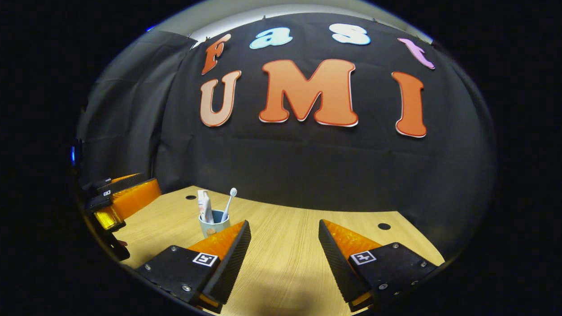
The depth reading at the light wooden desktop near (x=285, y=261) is 272 mm.
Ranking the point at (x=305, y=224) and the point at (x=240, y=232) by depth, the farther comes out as the point at (x=305, y=224).
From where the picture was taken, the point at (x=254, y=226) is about 453 mm away.
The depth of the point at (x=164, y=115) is 693 mm.
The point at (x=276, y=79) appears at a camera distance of 493 mm.
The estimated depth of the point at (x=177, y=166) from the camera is 755 mm.
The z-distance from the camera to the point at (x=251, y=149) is 595 mm.
